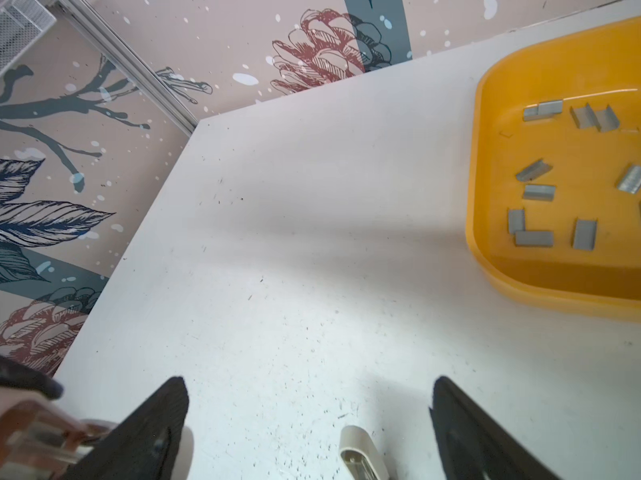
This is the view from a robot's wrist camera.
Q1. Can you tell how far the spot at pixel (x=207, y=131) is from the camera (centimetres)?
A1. I'd estimate 69.7 centimetres.

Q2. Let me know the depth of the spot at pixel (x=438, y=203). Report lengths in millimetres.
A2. Roughly 319 millimetres.

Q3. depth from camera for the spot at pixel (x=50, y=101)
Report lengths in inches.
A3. I'd estimate 21.4 inches.

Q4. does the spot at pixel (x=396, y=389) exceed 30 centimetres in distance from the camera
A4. No.

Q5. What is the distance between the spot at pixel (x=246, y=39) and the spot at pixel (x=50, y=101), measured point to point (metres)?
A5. They're about 0.437 metres apart.

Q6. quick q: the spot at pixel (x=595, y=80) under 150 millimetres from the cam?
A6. No.

